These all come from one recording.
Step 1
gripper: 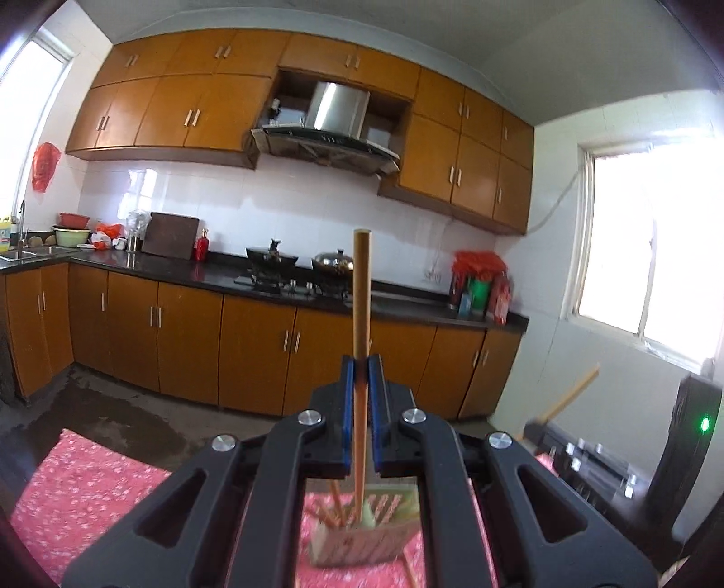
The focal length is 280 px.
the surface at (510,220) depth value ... 1.79 m
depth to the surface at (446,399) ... 1.69 m
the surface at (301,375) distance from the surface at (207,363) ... 0.52 m
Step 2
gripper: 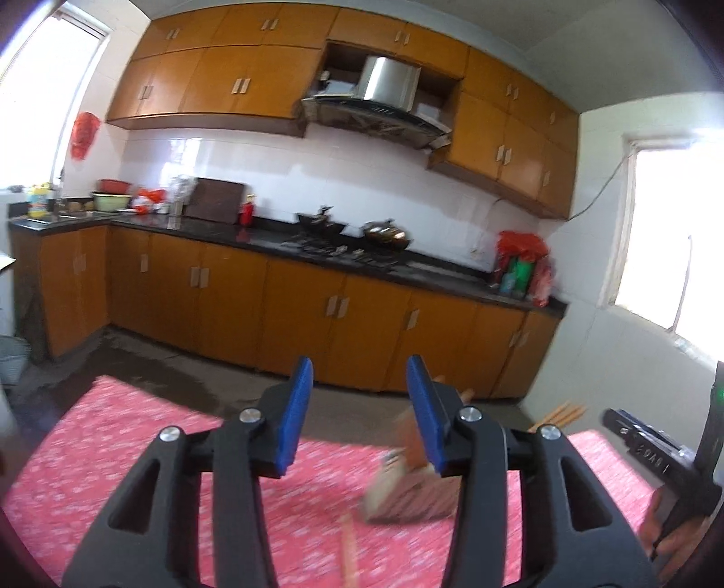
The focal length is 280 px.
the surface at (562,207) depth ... 1.60 m
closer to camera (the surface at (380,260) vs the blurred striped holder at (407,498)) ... the blurred striped holder at (407,498)
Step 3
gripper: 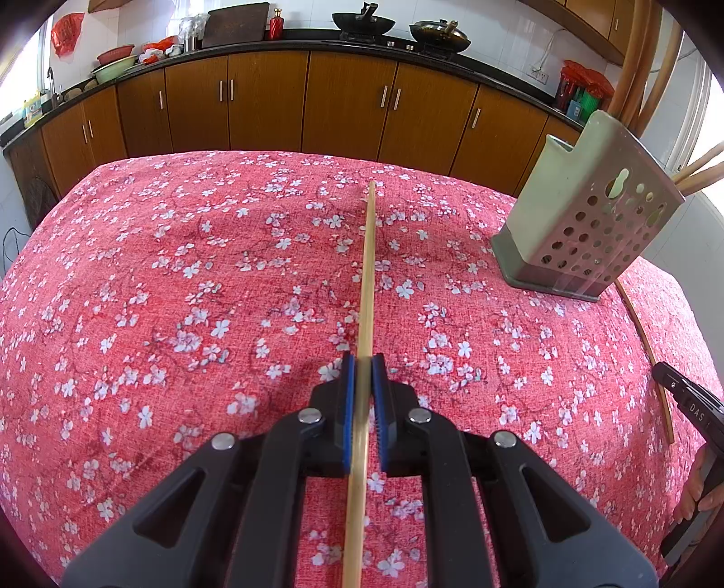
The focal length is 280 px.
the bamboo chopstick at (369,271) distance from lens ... 0.15 m
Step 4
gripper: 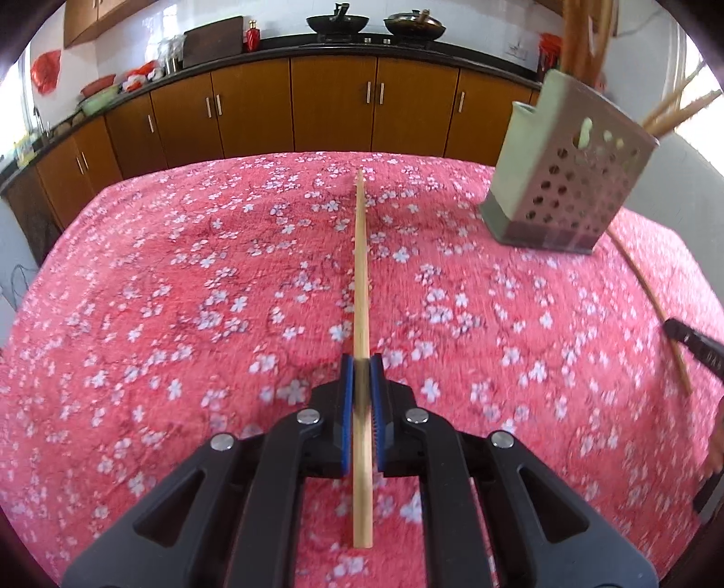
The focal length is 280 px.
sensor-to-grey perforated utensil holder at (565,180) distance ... 0.15 m
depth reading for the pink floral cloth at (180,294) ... 0.15 m
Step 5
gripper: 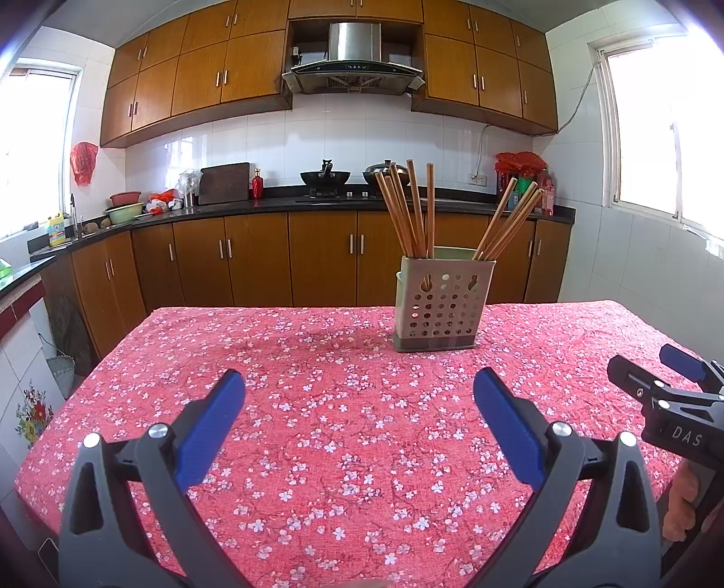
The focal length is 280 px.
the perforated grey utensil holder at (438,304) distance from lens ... 0.37 m
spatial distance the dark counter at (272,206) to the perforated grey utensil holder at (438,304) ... 1.29 m
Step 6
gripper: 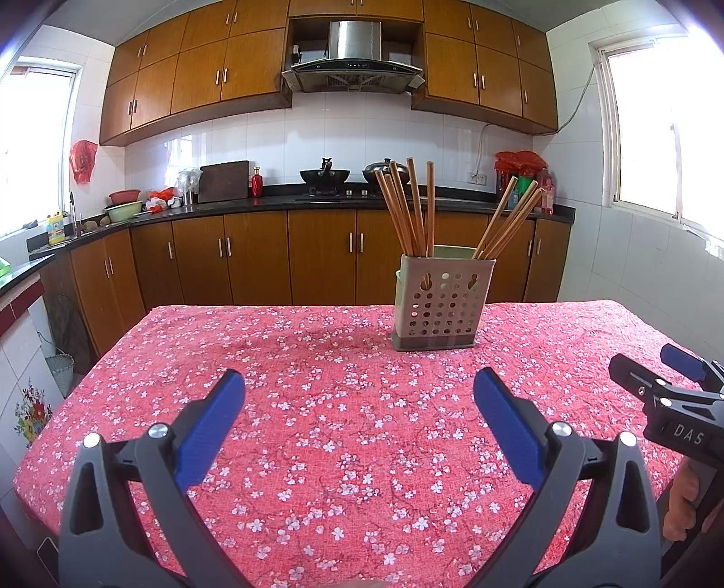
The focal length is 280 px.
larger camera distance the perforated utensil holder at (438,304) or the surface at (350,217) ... the surface at (350,217)
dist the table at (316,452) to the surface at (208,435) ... 0.19 m
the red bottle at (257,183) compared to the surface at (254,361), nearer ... the surface at (254,361)
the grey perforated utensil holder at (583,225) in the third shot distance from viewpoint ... 0.14 m
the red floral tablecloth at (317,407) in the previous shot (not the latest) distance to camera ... 0.29 m
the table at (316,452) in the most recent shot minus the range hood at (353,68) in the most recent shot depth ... -1.01 m
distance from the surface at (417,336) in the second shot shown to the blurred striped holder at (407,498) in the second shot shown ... 1.29 m
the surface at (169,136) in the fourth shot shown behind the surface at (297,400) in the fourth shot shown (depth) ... 0.90 m
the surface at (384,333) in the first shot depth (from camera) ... 1.48 m
